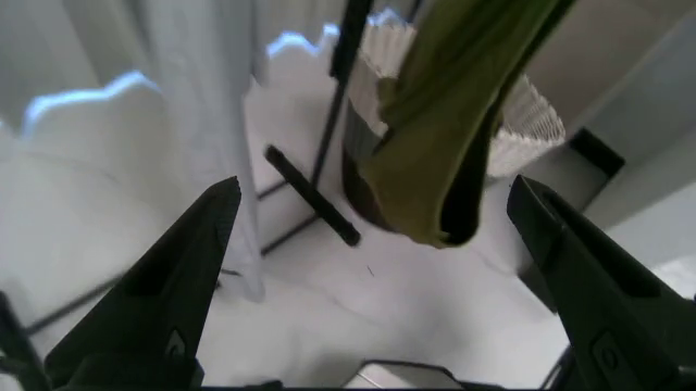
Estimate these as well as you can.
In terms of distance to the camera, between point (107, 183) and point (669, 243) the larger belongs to point (107, 183).
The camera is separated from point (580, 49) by 121 cm.
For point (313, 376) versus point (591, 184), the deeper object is point (591, 184).
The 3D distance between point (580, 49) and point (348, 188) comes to 95 cm.
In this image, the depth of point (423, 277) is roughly 100 cm.
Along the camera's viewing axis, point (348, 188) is 103 cm out.
